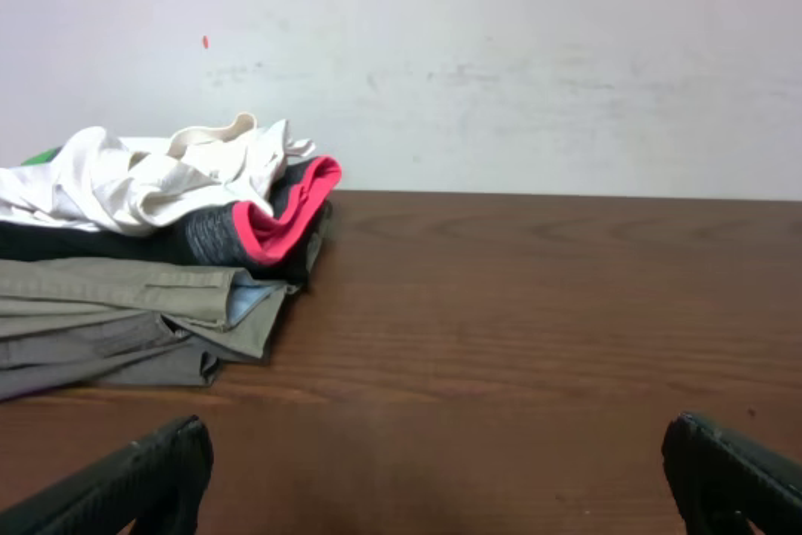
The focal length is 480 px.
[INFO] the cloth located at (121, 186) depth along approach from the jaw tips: 9.6 in
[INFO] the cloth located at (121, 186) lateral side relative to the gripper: Left
